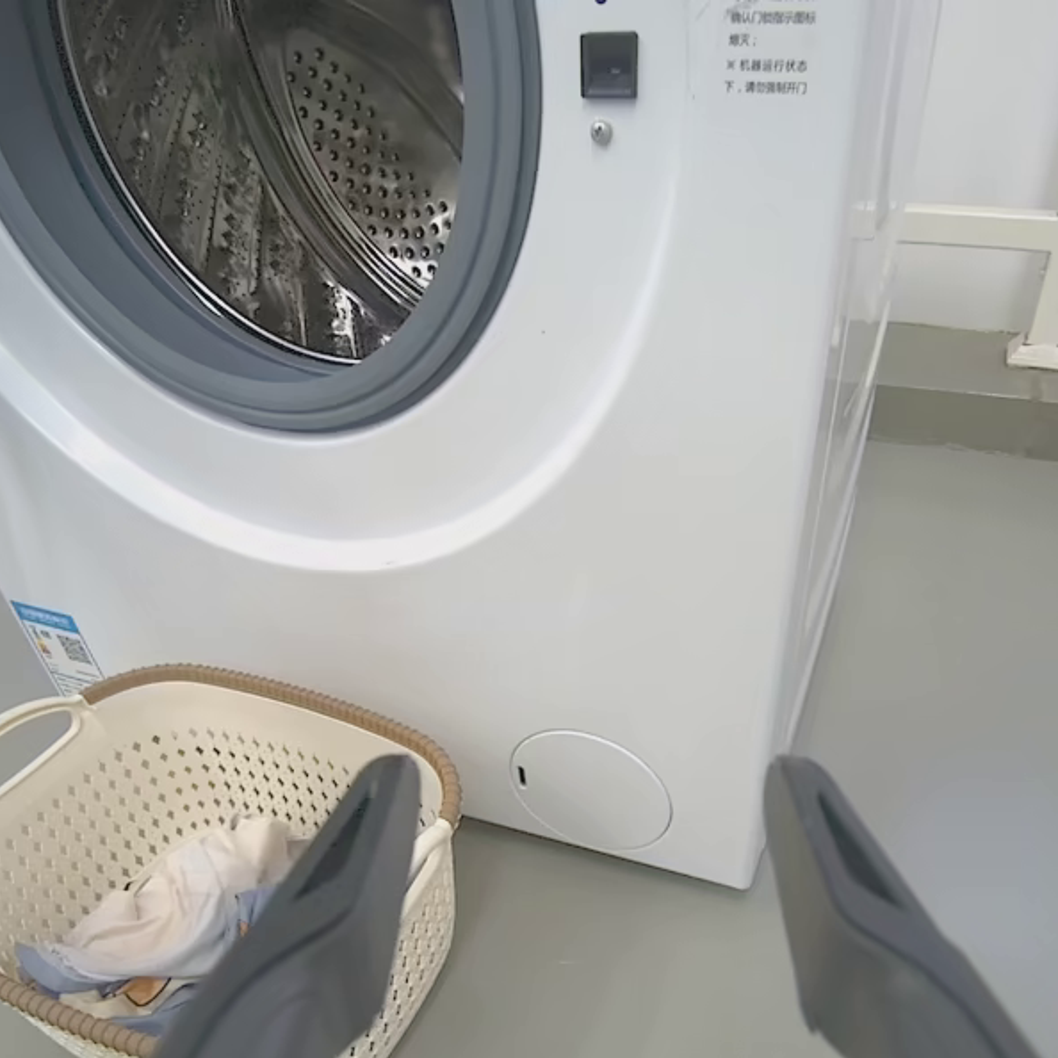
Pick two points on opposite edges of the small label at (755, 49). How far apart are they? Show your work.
Real size ≈ 2.9 cm
Edge pixels: (722, 49), (814, 49)
Size in the image = 814 - 722 = 92 px
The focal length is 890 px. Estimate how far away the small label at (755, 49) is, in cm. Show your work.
Depth = focal length * real size / size in the image = 890 * 2.9 / 92 = 28.1 cm
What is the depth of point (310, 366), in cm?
48.0
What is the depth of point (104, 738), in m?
0.565
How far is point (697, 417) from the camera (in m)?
0.369
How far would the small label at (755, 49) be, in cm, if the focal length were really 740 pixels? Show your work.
Depth = focal length * real size / size in the image = 740 * 2.9 / 92 = 23.3 cm
